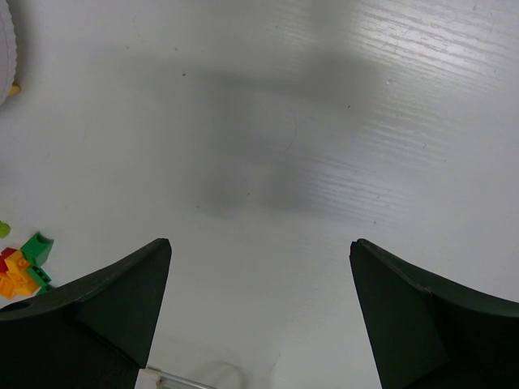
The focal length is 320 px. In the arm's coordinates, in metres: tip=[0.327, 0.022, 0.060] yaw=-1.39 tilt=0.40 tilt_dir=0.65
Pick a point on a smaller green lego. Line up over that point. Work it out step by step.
Smaller green lego: pixel (4, 227)
Where the gripper would land: (282, 176)
Offset right in the picture ≈ -0.252 m
Offset up in the picture ≈ -0.070 m
Picture right, in the arm's axes = (cos(yaw), sin(yaw)) = (cos(-1.39), sin(-1.39)) = (0.180, -0.984)
Picture up, in the arm's axes = (-sin(yaw), cos(yaw)) = (0.984, 0.180)
Move = offset right * picture right + offset up * picture up = -0.252 * (0.180, -0.984) + (-0.070) * (0.984, 0.180) = (-0.114, 0.235) m
New position = tip + move = (0.327, 0.022) + (-0.114, 0.235) = (0.213, 0.257) m
Distance to move = sqrt((-0.114)^2 + 0.235^2) = 0.261 m
Lined up before the move (within 0.02 m)? 0.261 >= 0.02, so no
